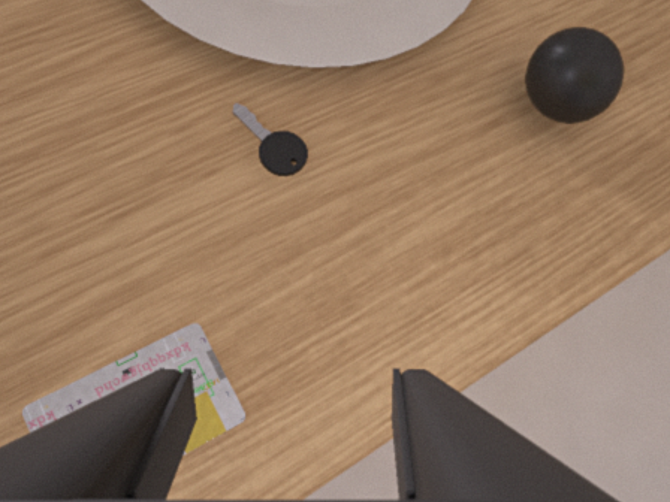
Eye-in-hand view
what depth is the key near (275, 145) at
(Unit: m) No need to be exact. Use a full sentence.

In camera coordinates, the key near (275, 145) has a depth of 0.34 meters.

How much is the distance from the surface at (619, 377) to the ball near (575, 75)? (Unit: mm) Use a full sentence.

The actual distance between the surface at (619, 377) and the ball near (575, 75) is close to 832 millimeters.

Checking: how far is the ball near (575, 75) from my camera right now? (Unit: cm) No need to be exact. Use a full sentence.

Seen from the camera, the ball near (575, 75) lies at a depth of 33 centimeters.

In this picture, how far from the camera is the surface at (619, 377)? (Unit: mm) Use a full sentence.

The surface at (619, 377) appears at a camera distance of 1021 millimeters.

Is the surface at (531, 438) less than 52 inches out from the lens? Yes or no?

Yes

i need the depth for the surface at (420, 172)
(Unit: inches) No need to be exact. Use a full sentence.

The camera is separated from the surface at (420, 172) by 14 inches.

